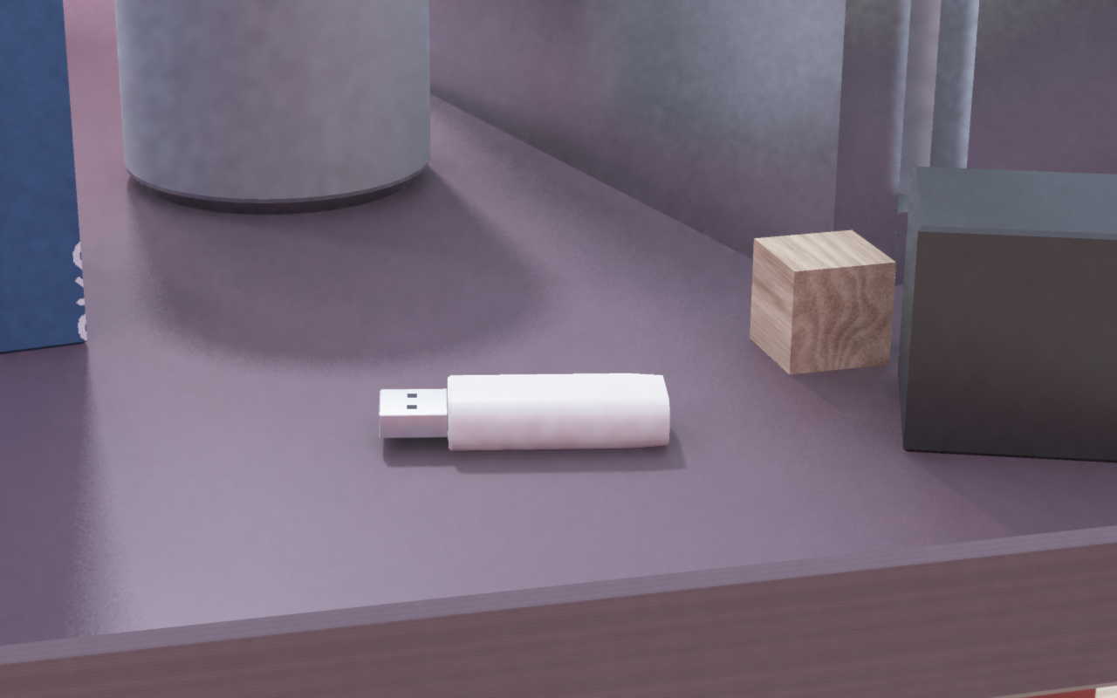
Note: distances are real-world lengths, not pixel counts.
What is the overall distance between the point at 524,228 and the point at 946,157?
0.330 ft

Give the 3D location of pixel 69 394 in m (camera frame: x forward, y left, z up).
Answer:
(0.412, 0.090, -0.008)

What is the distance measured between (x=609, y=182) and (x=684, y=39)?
53mm

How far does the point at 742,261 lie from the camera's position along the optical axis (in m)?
0.487

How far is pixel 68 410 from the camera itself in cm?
40.5

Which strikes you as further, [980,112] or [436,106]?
[436,106]

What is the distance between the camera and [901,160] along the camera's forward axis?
479 mm

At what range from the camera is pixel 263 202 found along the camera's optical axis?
51.1 cm

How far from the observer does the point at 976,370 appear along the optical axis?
38.2cm

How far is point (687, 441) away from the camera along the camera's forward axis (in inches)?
15.50

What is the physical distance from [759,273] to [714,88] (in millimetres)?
71

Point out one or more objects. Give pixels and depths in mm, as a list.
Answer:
- plug [533,412]: 384 mm

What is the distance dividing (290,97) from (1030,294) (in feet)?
0.639

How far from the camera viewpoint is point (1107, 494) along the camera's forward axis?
37.4 cm

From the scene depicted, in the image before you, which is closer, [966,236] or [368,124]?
[966,236]

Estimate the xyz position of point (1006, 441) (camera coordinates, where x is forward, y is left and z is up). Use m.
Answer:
(0.386, -0.078, -0.016)

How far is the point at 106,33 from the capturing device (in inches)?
27.17

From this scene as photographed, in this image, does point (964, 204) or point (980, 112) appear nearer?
point (964, 204)
